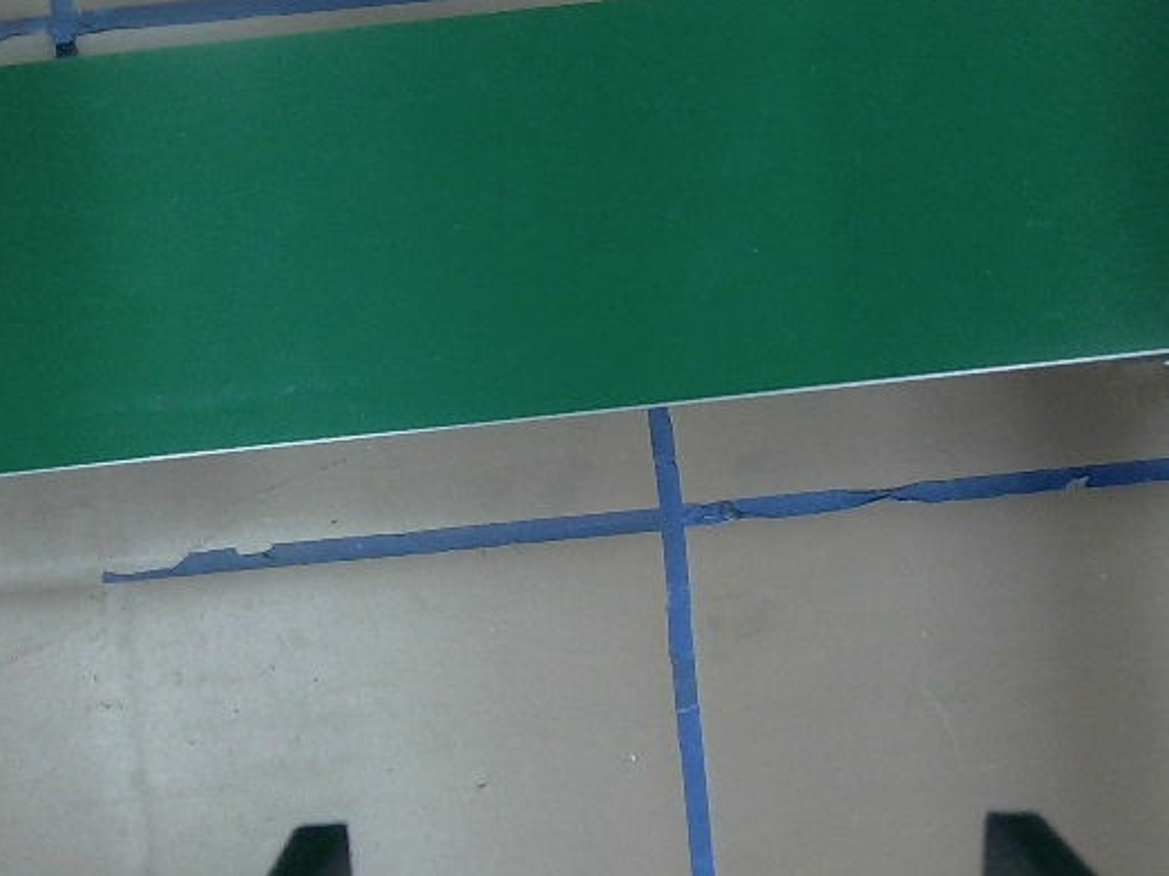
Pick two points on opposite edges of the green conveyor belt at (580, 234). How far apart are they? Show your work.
True size ≈ 14.8 cm
Edges: (557, 10), (599, 408)
Apparent size = √((599 − 557)² + (408 − 10)²) = 400 px
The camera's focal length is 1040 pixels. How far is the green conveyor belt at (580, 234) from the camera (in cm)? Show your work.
Depth = focal length × true size / apparent size = 1040 × 14.8 / 400 = 38.5 cm
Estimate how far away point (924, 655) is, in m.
0.46
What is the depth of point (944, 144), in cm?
38.1
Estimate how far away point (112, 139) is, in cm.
38.2
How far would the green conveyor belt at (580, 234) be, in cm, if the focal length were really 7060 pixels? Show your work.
Depth = focal length × true size / apparent size = 7060 × 14.8 / 400 = 261.2 cm
